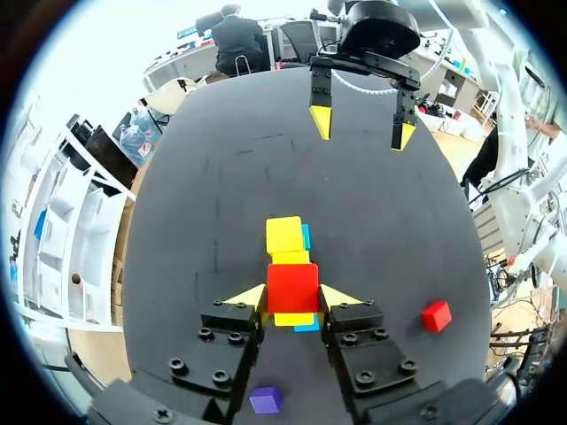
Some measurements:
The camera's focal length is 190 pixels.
Question: the yellow cube at (284, 232) how wide
Answer: ~3.1 cm

Question: Quick one: depth of the placed red cube at (436, 316)?
Answer: ~15.7 cm

Question: How far from the placed red cube at (436, 316) is the yellow cube at (284, 232)?
Answer: ~22.1 cm

